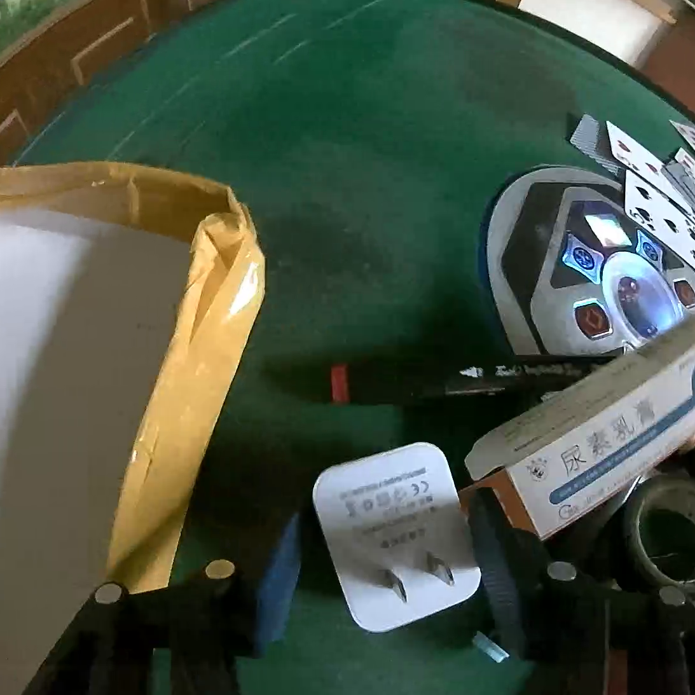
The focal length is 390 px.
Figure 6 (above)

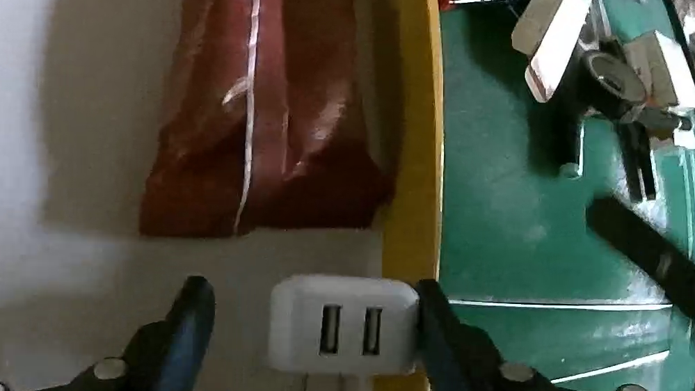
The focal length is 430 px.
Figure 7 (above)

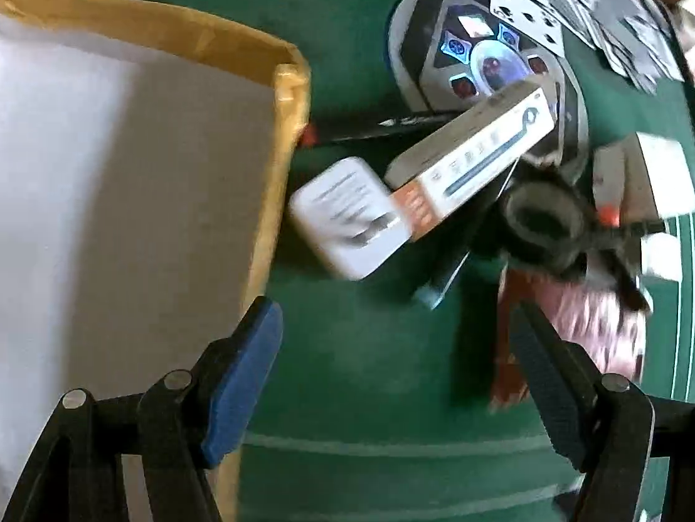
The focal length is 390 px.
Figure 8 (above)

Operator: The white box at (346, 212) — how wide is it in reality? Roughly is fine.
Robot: Measured across, the white box at (346, 212) comes to 45mm.
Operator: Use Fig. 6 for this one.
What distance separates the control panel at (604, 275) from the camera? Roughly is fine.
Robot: The picture puts the control panel at (604, 275) at a depth of 173mm.
